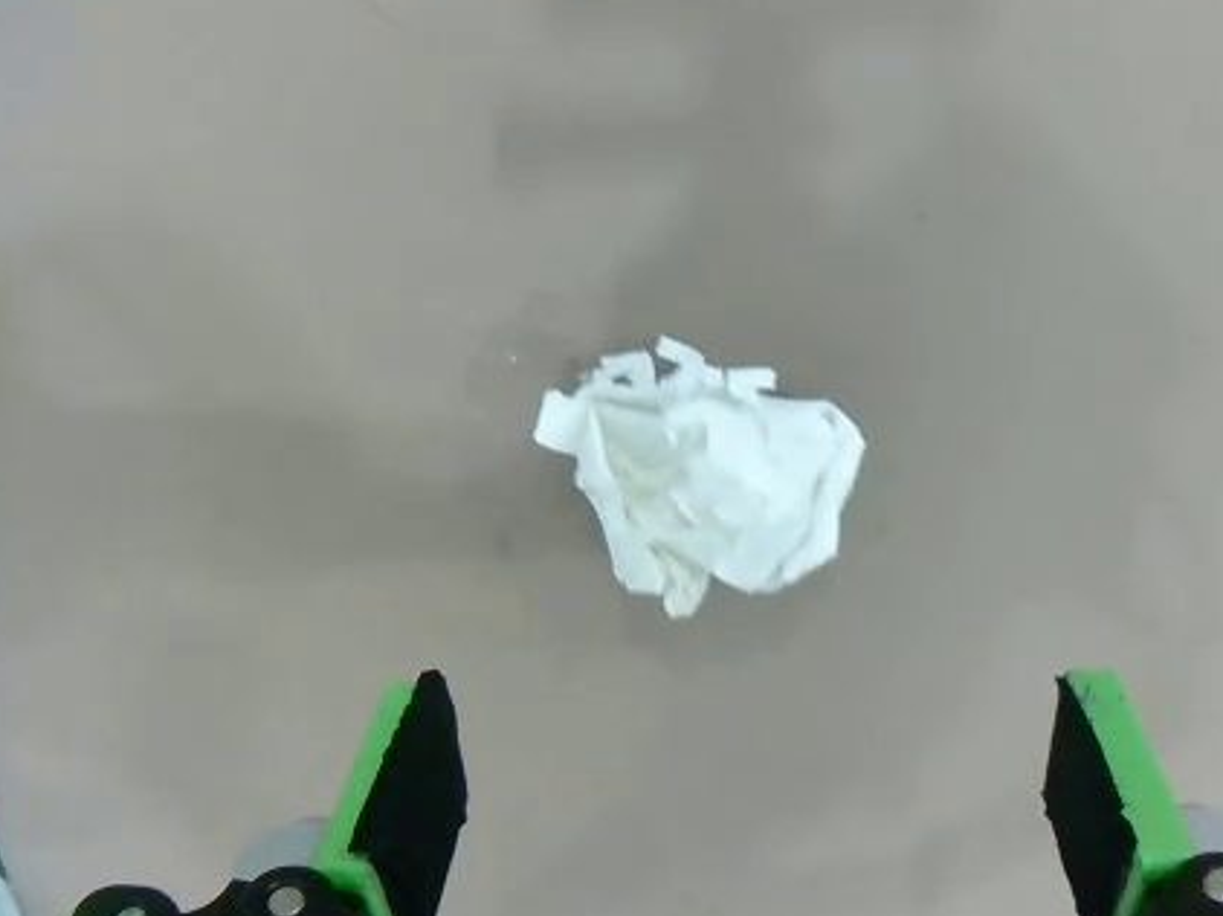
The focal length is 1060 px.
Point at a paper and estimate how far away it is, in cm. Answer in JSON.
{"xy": [708, 473], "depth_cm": 16.8}
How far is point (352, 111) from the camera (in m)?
0.18
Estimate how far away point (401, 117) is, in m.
0.18
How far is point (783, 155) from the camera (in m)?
0.19
